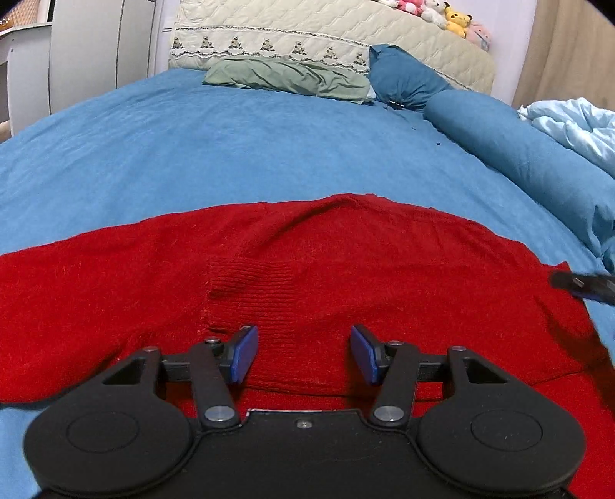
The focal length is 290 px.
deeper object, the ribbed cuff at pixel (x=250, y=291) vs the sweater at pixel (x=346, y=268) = The sweater
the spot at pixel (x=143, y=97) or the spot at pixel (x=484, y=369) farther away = The spot at pixel (x=143, y=97)
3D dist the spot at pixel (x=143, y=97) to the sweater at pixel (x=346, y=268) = 68.3 centimeters
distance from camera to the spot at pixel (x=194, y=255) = 18.0 centimeters
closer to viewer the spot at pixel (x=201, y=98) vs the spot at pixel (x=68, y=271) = The spot at pixel (x=68, y=271)
